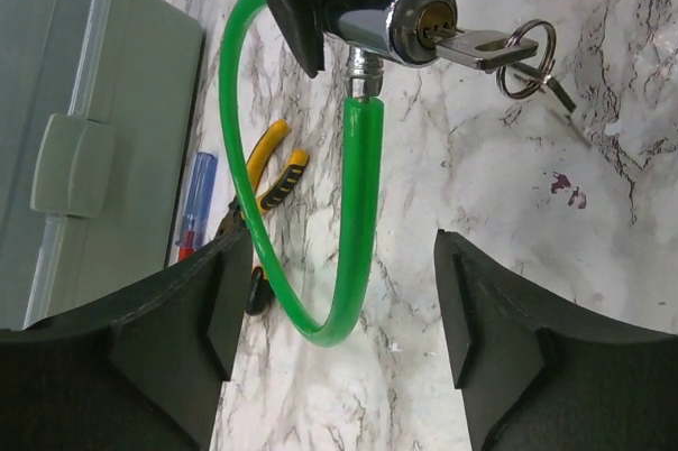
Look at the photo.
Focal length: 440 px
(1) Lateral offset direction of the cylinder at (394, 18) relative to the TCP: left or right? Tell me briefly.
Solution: Easy: right.
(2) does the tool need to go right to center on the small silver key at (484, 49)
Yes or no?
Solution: Yes.
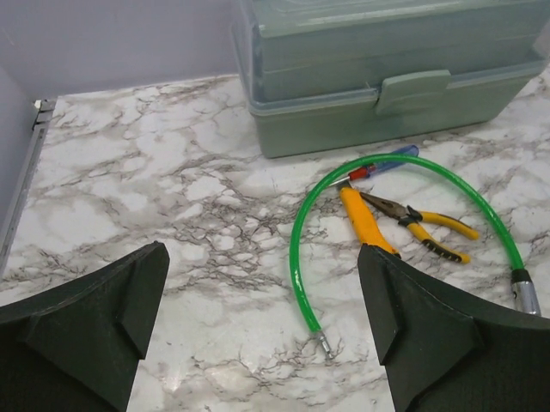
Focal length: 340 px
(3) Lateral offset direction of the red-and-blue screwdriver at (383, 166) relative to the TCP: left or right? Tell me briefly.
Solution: Easy: right.
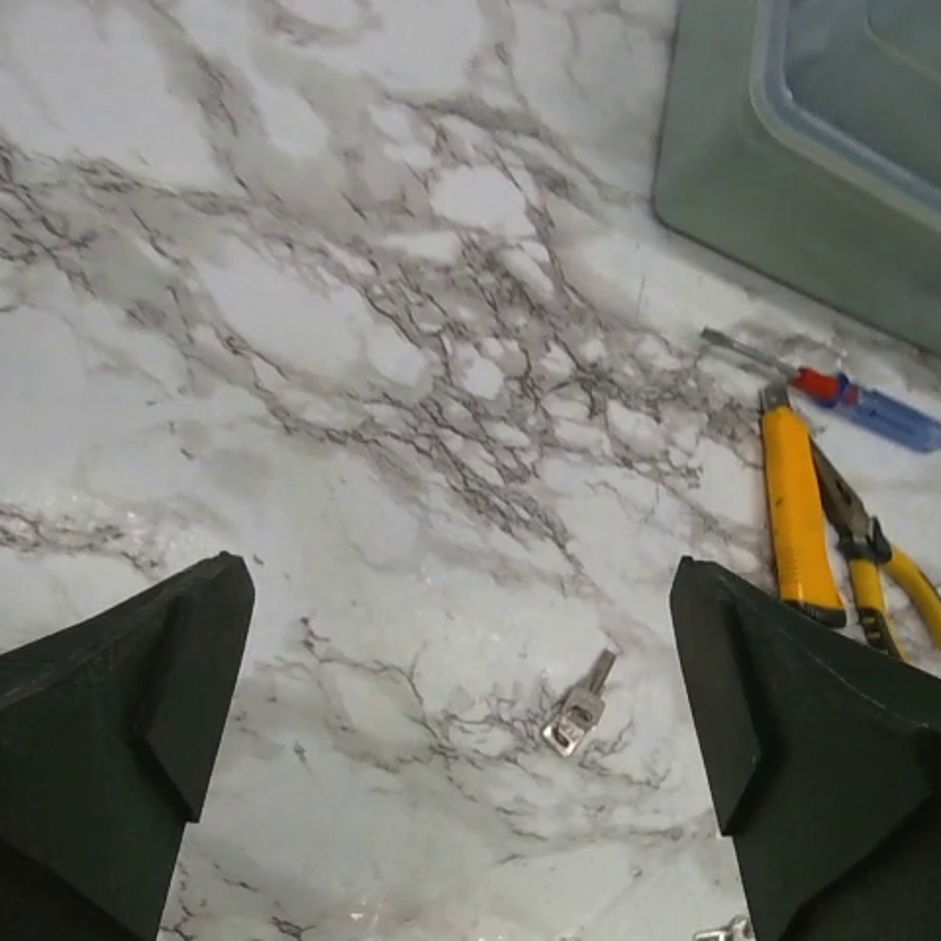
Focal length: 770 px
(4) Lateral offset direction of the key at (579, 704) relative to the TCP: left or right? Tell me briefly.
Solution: Easy: right.
